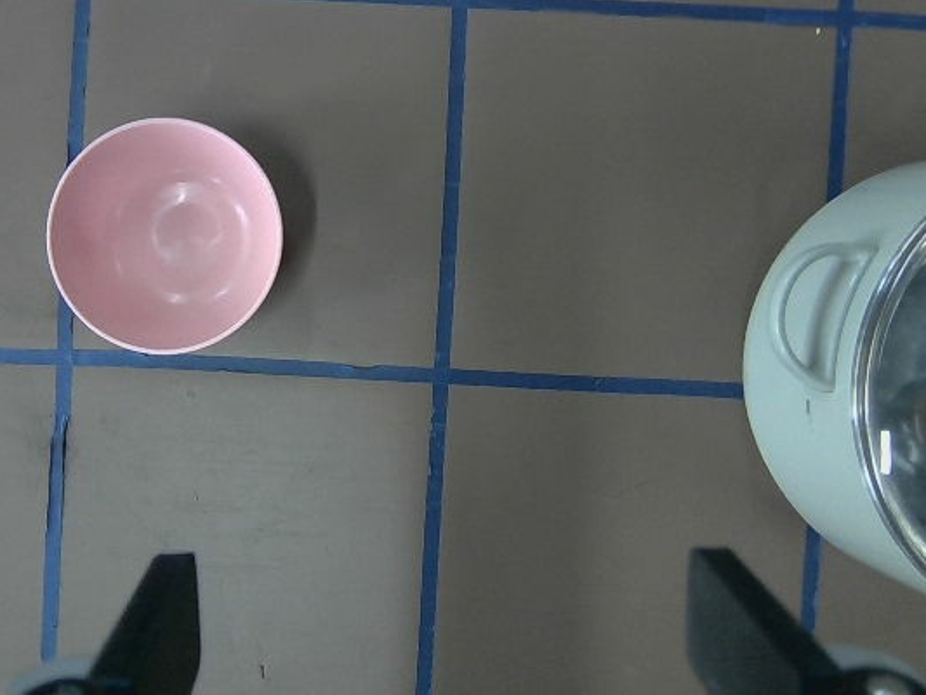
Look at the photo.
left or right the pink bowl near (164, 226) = left
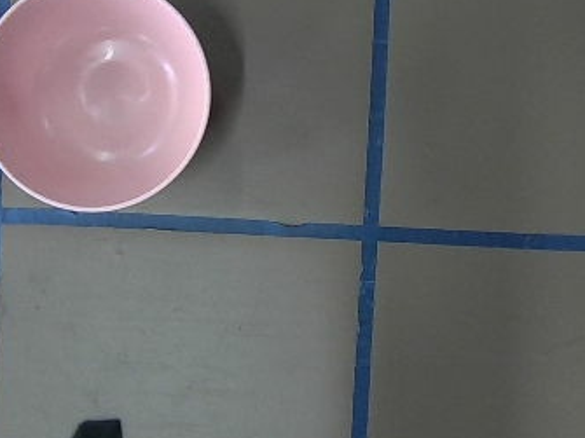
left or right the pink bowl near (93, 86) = left
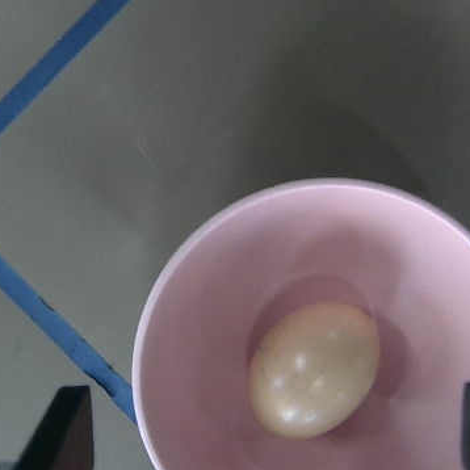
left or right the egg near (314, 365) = right
